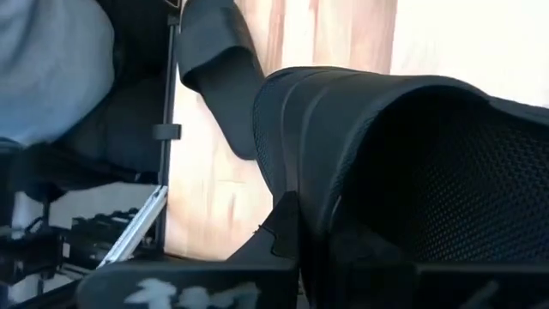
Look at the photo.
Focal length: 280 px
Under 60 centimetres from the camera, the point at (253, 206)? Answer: yep
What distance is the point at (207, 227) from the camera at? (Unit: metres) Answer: 0.449 metres, roughly.
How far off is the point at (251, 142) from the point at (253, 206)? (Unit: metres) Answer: About 0.103 metres.
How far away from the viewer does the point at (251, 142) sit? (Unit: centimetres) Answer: Estimated at 38.2 centimetres.
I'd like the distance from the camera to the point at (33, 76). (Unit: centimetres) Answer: Approximately 61.4 centimetres.
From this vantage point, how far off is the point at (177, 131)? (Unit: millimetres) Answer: It's roughly 467 millimetres from the lens.
